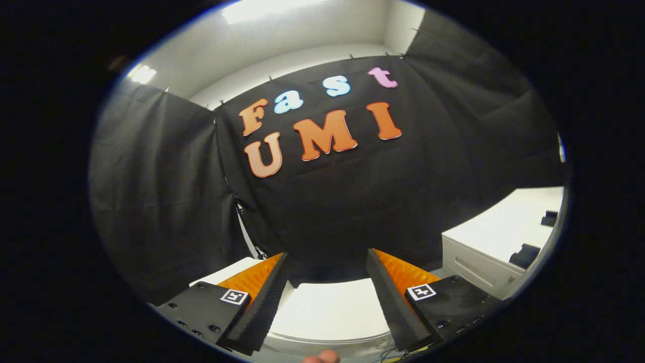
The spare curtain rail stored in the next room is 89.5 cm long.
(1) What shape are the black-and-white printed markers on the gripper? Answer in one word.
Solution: Square
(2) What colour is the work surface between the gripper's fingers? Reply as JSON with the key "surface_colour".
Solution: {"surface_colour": "white"}
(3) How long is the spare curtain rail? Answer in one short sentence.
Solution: The spare curtain rail is 89.5 cm long.
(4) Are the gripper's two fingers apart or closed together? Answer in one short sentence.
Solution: The gripper's two fingers are apart.
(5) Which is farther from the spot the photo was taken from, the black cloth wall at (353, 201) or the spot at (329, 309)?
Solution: the black cloth wall
